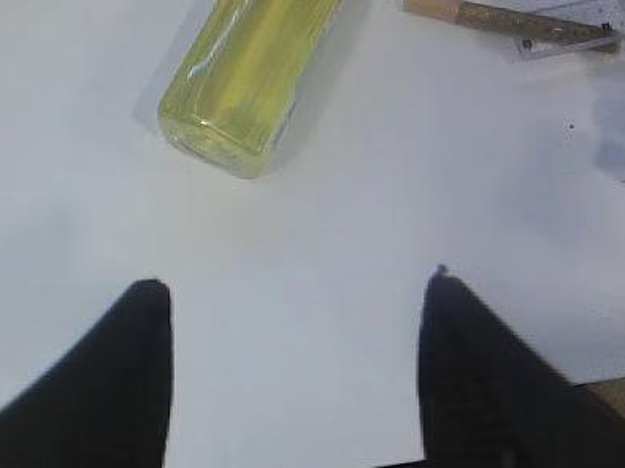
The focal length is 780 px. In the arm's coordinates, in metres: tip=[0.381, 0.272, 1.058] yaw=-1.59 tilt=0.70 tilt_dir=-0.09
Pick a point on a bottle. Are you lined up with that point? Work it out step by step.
Bottle: pixel (230, 95)
Spot straight below the gripper: (251, 377)
Offset right in the image ≈ -0.015 m
Offset up in the image ≈ 0.132 m
Image right, in the arm's axes = (cos(yaw), sin(yaw)) = (cos(-1.59), sin(-1.59)) = (-0.019, -1.000)
Image up, in the arm's axes = (-sin(yaw), cos(yaw)) = (1.000, -0.019)
Move = offset right × image right + offset up × image up = -0.015 × (-0.019, -1.000) + 0.132 × (1.000, -0.019) = (0.132, 0.012) m
Goal = tip + move = (0.381, 0.272) + (0.132, 0.012) = (0.513, 0.284) m
Length of the move = √(0.132² + 0.012²) = 0.133 m
Lined up (within 0.02 m)? 0.133 ≥ 0.02, so no
